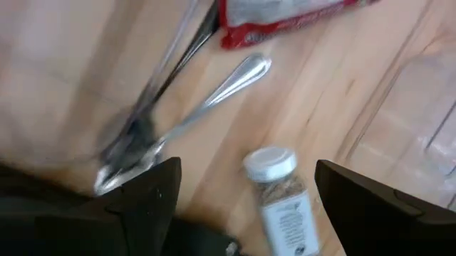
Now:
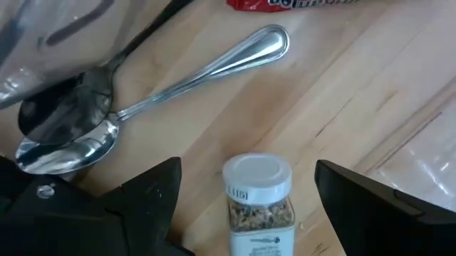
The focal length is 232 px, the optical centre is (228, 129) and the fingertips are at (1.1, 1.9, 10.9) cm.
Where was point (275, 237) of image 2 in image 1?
[294, 204]
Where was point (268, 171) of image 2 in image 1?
[277, 154]
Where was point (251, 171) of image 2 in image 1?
[264, 158]
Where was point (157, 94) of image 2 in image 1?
[182, 121]
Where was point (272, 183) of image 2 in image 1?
[282, 160]
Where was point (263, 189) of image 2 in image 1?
[276, 166]
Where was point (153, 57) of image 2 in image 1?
[176, 95]
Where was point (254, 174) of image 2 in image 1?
[267, 158]
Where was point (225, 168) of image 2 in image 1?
[245, 162]
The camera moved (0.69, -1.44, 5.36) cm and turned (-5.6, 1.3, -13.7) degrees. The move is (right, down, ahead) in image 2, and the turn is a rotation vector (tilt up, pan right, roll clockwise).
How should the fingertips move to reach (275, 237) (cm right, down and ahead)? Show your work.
Match in image 1: (294, 204)
Lens distortion: small
Corrected for the turn = (294, 204) rotated by (5.6, -1.3, 13.7) degrees = (270, 192)
Disparity in y = 192 - 237 = -45 px
Pixels from centre = 192 - 129 = 63 px
Depth = (focal length * move down - pixels from centre * move ahead) / disparity = (232 * (-1.44) - 63 * 5.36) / (-45) = (-334.08 - 337.68) / (-45) = -671.76 / (-45) = 14.9 cm
Right of the camera = (x - centre x) * depth / focal length = (275 - 228) * 14.9 / 232 = 3.0 cm
Down from the camera = (y - centre y) * depth / focal length = (237 - 129) * 14.9 / 232 = 6.9 cm
From the fingertips = (right, down, depth) - fingertips = (3.0, 6.9, 14.9) - (1.1, 1.9, 10.9) = (1.9, 5.0, 4.0) cm
Between the fingers? no
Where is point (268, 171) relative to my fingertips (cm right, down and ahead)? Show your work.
Match in image 1: (277, 154)
Lens distortion: small
Corrected for the turn = (277, 154) rotated by (5.6, -1.3, 13.7) degrees = (267, 142)
Disparity in y = 142 - 171 = -29 px
Pixels from centre = 142 - 129 = 13 px
Depth = (focal length * move down - pixels from centre * move ahead) / disparity = (232 * (-1.44) - 13 * 5.36) / (-29) = (-334.08 - 69.68) / (-29) = -403.76 / (-29) = 13.9 cm
Right of the camera = (x - centre x) * depth / focal length = (268 - 228) * 13.9 / 232 = 2.4 cm
Down from the camera = (y - centre y) * depth / focal length = (171 - 129) * 13.9 / 232 = 2.5 cm
From the fingertips = (right, down, depth) - fingertips = (2.4, 2.5, 13.9) - (1.1, 1.9, 10.9) = (1.3, 0.6, 3.0) cm
Between the fingers? no
